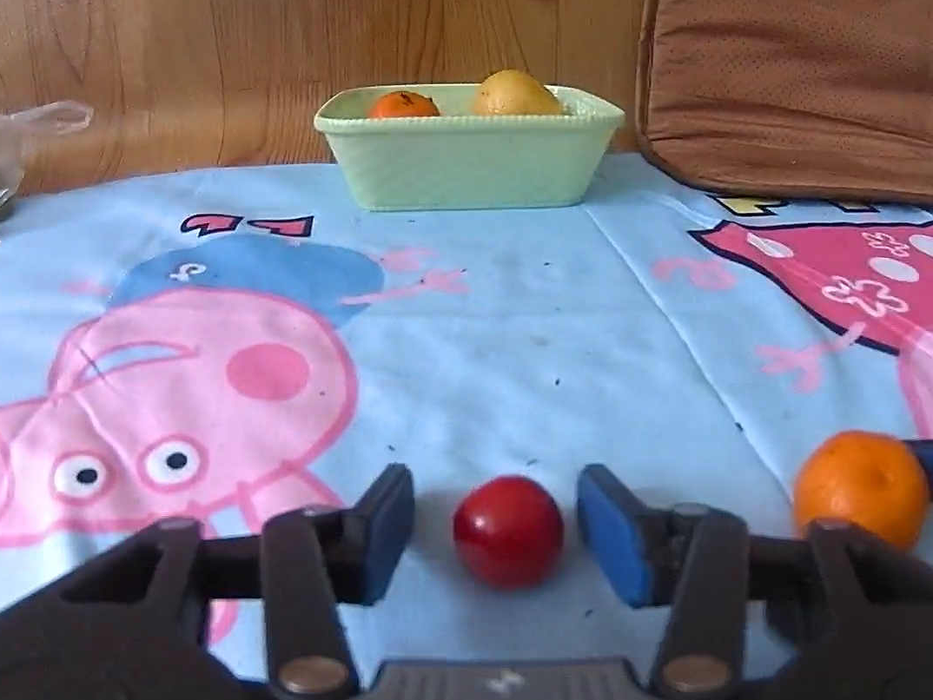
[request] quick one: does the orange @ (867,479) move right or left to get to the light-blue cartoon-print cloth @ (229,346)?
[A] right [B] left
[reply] B
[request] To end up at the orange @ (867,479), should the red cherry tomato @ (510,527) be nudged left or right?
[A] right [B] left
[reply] A
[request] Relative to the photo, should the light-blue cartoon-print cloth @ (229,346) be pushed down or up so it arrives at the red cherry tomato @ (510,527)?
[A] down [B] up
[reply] A
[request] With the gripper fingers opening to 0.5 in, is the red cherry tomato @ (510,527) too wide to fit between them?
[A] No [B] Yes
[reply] B
